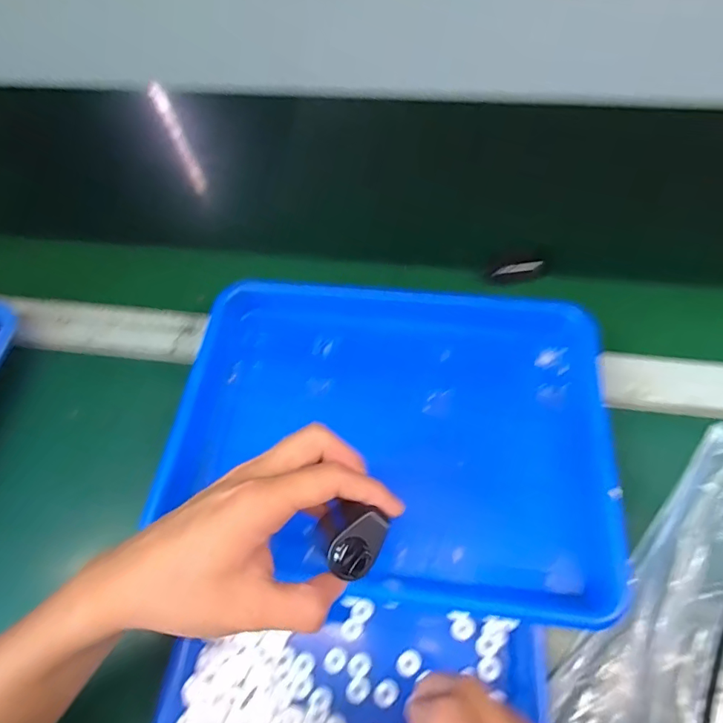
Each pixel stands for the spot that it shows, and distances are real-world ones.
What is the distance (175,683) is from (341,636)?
4.48 inches

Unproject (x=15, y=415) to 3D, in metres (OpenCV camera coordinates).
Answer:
(-0.320, 0.050, 0.427)

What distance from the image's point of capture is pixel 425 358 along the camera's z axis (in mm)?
407

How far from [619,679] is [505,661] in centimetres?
7.3

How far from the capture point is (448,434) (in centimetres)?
37.5

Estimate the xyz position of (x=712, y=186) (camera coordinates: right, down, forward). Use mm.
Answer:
(330, -164, 434)

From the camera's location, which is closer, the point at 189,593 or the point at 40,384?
the point at 189,593

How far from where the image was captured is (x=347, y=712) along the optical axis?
311 mm

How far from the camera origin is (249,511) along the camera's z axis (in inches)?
8.53

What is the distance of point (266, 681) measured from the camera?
32.0 cm

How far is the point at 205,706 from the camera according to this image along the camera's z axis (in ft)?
1.009

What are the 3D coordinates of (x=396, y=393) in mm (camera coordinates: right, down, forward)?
(30, 27, 390)

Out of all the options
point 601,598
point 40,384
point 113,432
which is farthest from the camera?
point 113,432

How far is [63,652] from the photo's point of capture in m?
0.216

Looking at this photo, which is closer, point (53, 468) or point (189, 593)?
point (189, 593)

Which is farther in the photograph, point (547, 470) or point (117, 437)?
point (117, 437)

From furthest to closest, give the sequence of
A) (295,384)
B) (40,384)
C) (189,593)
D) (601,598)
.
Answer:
(40,384) → (295,384) → (601,598) → (189,593)

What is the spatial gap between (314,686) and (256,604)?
0.525 feet

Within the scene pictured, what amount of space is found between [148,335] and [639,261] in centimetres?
51.3

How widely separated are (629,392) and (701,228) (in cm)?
18.0

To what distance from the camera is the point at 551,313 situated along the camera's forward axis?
40.6 centimetres

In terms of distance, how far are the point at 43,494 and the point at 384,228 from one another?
0.777m

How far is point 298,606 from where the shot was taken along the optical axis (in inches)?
8.42
